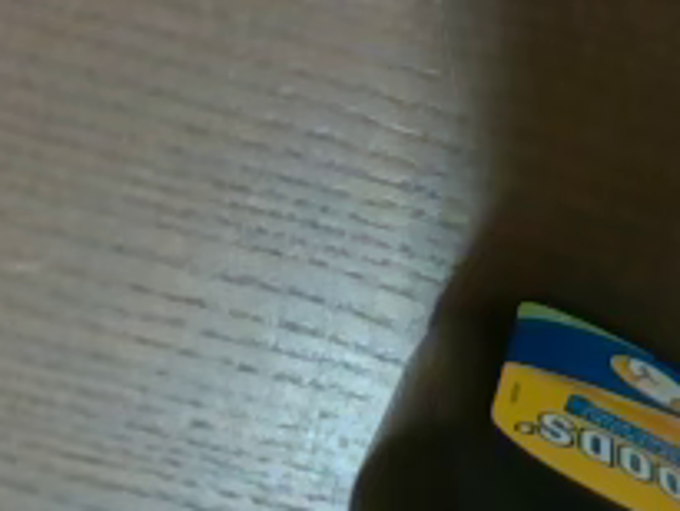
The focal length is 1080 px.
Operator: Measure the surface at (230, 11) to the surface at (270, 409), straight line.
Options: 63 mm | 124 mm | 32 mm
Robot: 63 mm
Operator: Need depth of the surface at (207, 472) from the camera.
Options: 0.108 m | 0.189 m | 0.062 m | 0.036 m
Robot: 0.189 m
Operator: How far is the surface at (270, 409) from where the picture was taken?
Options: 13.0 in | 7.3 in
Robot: 7.3 in
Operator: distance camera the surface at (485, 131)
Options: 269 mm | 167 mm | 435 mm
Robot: 167 mm
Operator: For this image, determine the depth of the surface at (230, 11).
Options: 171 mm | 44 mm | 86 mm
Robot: 171 mm
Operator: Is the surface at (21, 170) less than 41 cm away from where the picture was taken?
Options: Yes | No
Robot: Yes
